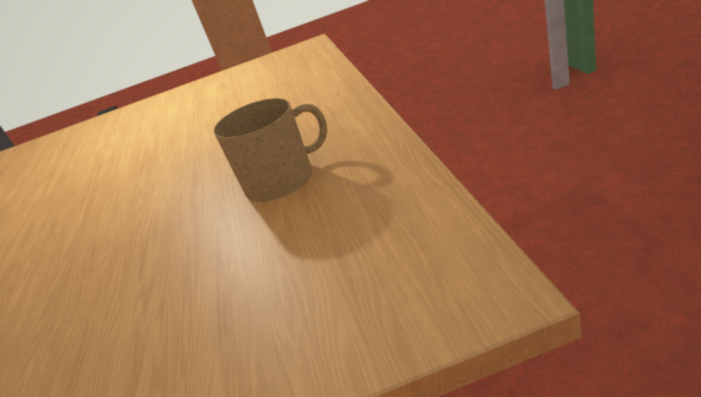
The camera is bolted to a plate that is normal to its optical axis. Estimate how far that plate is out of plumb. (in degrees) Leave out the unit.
32
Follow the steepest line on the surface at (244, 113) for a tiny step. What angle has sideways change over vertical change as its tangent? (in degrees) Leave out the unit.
1
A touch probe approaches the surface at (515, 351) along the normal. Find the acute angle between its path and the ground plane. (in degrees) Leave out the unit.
0
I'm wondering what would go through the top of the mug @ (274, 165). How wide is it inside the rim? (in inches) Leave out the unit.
3.7
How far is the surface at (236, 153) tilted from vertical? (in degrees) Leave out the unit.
2
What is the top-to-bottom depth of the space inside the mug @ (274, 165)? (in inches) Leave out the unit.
3.4
